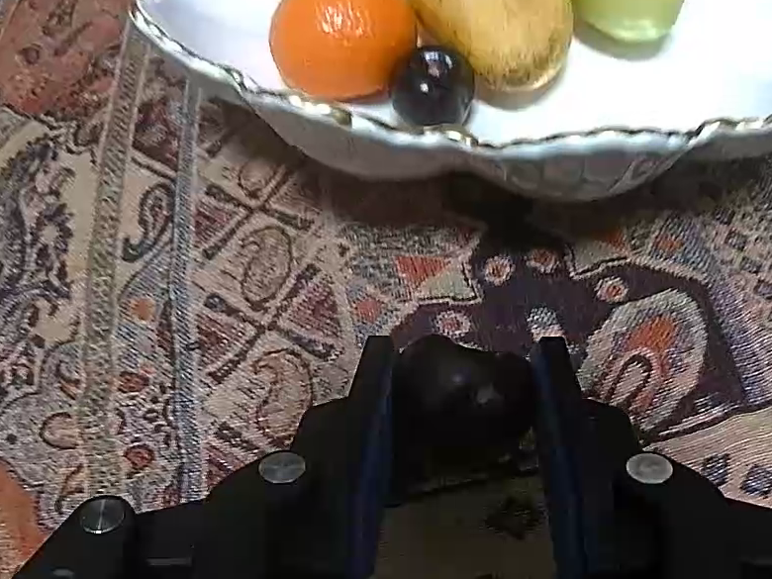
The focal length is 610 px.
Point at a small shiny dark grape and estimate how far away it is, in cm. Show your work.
Pixel: (434, 86)
Edge pixels: (391, 88), (474, 88)
Apparent size = 474 - 391 = 83 px
Physical size: about 2.5 cm
Depth = focal length * physical size / apparent size = 610 * 2.5 / 83 = 18.4 cm
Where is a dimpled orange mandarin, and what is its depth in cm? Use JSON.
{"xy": [341, 35], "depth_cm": 17.5}
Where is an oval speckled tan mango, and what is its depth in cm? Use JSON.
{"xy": [485, 0], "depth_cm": 18.3}
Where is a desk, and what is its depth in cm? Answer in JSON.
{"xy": [75, 269], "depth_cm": 17.8}
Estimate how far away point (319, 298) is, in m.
0.172
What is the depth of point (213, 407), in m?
0.154
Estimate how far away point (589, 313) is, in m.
0.167
